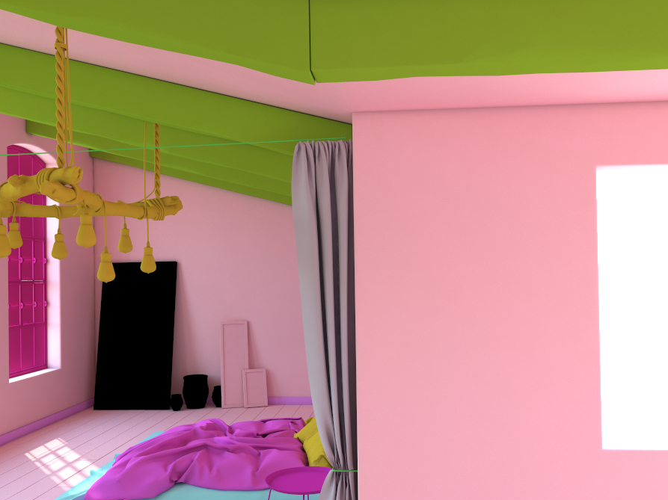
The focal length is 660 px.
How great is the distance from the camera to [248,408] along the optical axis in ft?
32.1

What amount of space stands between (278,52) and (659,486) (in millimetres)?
3227

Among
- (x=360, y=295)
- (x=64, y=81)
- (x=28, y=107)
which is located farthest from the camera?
(x=28, y=107)

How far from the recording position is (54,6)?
240 centimetres

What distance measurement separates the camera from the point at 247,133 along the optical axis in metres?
4.39

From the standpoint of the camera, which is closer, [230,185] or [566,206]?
[566,206]

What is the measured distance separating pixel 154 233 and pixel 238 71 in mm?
7041

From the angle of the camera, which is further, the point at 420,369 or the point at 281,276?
the point at 281,276

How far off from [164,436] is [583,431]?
4175 millimetres

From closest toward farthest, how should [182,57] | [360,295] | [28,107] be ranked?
[182,57], [360,295], [28,107]

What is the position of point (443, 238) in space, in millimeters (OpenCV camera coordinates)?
(646, -66, 3910)

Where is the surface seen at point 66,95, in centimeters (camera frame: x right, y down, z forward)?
(-142, -82, 358)

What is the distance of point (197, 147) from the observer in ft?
21.3

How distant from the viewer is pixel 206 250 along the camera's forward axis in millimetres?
10237

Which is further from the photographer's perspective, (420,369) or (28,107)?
(28,107)

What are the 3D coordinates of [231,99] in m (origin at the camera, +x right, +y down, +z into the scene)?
(-0.67, -0.99, 4.41)

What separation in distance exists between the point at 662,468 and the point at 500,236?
1615 millimetres

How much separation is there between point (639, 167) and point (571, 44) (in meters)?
1.93

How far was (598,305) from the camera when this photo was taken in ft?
12.5

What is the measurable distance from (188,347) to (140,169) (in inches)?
112

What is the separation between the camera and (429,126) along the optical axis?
394 centimetres

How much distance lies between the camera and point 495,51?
2.24 m

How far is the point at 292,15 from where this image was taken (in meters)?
2.31
